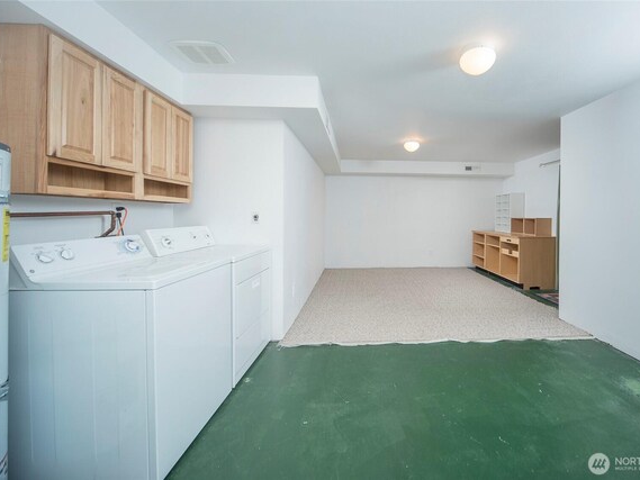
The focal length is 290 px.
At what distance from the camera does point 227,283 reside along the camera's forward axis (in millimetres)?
1892

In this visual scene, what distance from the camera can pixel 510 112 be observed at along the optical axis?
10.3 feet

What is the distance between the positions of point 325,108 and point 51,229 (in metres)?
2.49

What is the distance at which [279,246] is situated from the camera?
280 cm

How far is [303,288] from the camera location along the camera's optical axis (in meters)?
3.83

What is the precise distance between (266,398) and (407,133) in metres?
3.72

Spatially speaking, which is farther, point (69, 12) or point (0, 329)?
point (69, 12)

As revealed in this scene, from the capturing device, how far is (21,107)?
4.67 feet

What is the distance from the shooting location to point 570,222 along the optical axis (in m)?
2.98

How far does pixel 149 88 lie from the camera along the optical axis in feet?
6.97

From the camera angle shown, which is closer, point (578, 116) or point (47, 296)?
point (47, 296)

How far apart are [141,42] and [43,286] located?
5.58 ft

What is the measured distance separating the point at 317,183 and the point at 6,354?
178 inches

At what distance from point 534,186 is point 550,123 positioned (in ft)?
7.71

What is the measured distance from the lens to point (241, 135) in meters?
2.75

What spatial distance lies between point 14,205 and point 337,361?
7.39 feet

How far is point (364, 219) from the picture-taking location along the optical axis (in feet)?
21.6

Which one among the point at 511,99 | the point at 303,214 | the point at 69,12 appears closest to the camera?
the point at 69,12

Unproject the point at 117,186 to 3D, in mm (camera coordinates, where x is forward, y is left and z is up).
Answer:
(2049, 1397, 376)

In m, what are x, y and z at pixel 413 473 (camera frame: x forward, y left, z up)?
(1.31, -0.44, -1.09)

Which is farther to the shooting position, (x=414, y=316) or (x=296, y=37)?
(x=414, y=316)

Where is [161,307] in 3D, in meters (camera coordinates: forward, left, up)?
(1.26, 0.67, -0.29)

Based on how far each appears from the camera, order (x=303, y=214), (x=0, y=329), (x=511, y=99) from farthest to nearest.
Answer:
(x=303, y=214) → (x=511, y=99) → (x=0, y=329)
